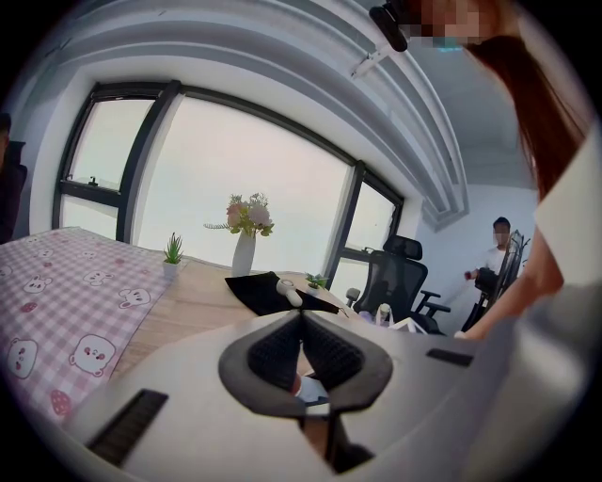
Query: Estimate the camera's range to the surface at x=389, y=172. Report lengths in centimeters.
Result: 121.9 cm
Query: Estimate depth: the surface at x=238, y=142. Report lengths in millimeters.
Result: 849 mm
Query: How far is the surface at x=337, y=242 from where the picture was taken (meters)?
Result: 1.291 m
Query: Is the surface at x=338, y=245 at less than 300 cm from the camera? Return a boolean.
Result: true
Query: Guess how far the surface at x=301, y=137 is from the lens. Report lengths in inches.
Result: 40.2 in
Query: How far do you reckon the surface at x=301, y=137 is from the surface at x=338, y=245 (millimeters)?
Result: 988 mm
